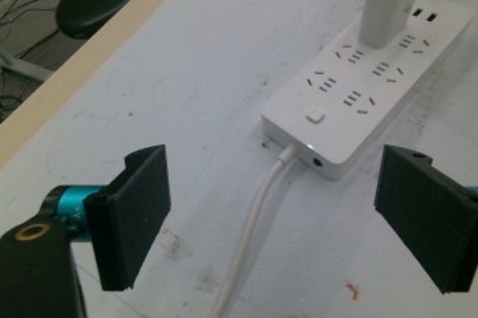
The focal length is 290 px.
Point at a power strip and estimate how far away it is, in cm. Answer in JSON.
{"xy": [329, 111], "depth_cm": 23.9}
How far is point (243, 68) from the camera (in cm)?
32.2
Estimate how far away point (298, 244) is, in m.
0.22
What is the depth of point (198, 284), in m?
0.22
